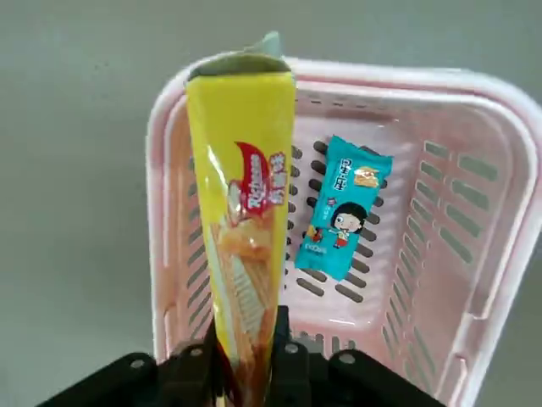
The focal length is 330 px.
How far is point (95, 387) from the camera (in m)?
0.093
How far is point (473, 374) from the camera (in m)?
0.184
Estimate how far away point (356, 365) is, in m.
0.098
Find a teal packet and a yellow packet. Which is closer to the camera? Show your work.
Teal packet: at (356, 173), depth: about 27.8 cm
Yellow packet: at (240, 114), depth: about 9.6 cm
Comparison: 9.6 < 27.8
Answer: yellow packet
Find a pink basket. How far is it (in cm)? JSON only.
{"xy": [424, 298], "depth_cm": 24.2}
